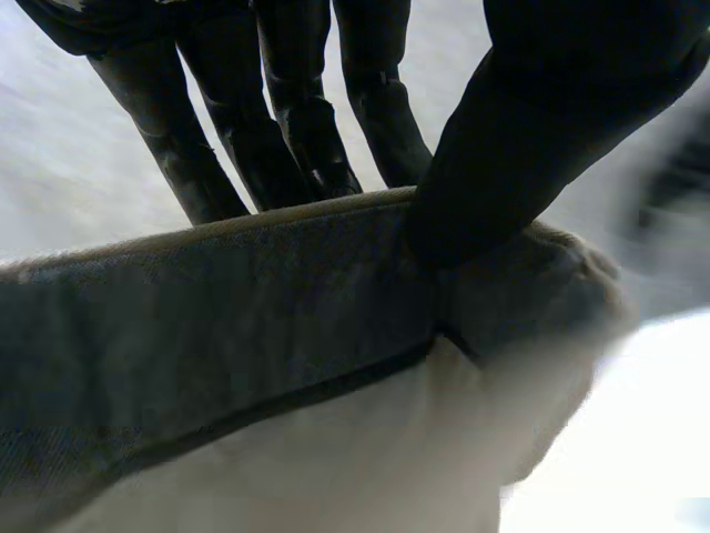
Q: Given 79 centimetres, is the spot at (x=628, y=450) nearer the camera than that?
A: Yes.
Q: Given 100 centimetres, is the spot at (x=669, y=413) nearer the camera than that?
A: Yes.
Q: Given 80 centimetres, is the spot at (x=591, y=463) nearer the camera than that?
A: Yes.
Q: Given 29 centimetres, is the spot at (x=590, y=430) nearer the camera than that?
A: No.
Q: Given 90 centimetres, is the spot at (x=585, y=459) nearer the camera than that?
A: Yes.
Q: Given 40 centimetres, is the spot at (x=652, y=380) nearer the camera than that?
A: No.
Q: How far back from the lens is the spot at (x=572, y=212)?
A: 94.4 centimetres.
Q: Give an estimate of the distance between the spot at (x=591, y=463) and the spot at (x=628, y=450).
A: 4.5 centimetres.
